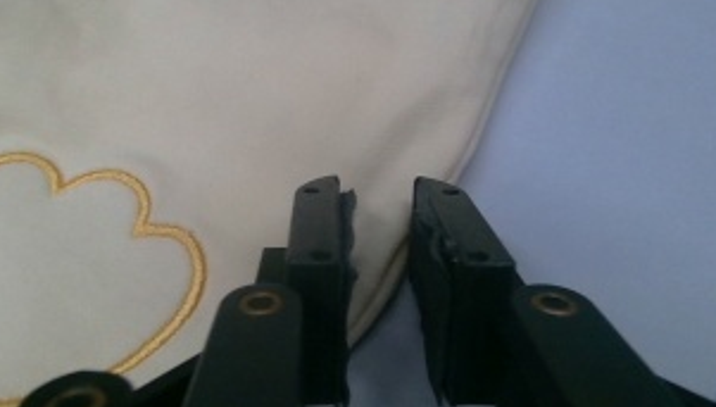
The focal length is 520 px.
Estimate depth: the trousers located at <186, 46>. 13.4cm.
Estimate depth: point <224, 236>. 10.0cm.
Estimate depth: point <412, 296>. 9.4cm.
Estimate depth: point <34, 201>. 10.8cm.
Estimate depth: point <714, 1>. 15.7cm.
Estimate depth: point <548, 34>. 14.7cm.
